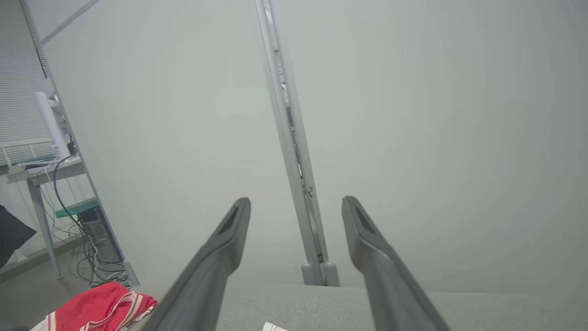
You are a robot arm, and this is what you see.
estimated 3D distance, the spot at pixel (416, 217) to the spot at pixel (106, 144) - 1123 mm
est. distance the spot at pixel (272, 116) to the spot at pixel (333, 113) - 167 mm
the spot at pixel (106, 144) camera range - 876 mm
the spot at pixel (273, 153) depth (from camera) - 656 mm
depth reading for the spot at pixel (333, 113) - 574 mm
distance from camera to the spot at pixel (416, 217) - 578 mm
